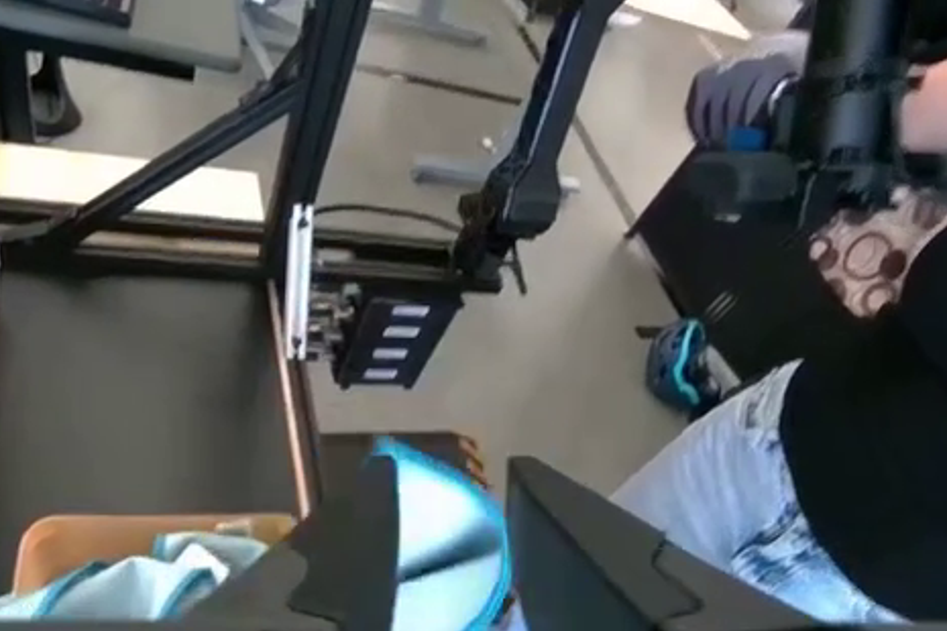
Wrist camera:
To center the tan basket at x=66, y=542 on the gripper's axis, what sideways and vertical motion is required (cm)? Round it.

23 cm to the left; 21 cm down

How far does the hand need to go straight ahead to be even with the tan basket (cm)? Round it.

about 28 cm

